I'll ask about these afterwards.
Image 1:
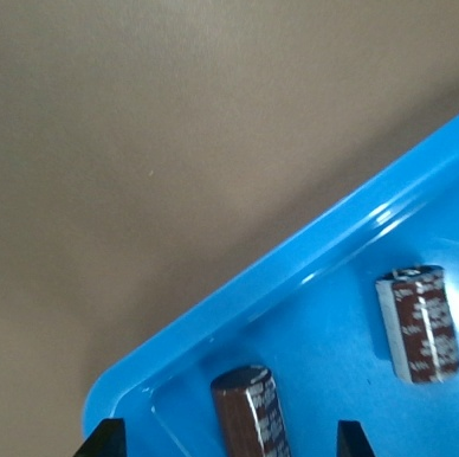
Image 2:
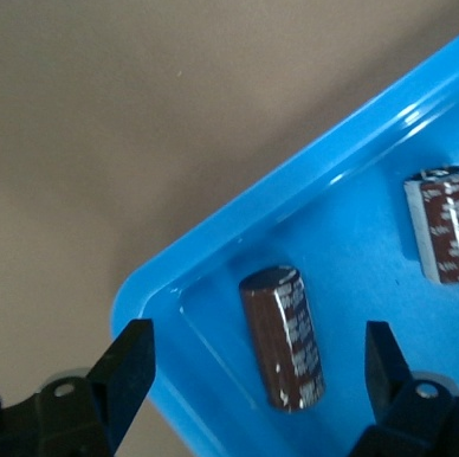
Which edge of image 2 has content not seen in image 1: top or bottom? bottom
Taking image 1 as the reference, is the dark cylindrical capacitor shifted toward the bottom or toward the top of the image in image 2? toward the top
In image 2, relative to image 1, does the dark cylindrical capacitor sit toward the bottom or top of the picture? top
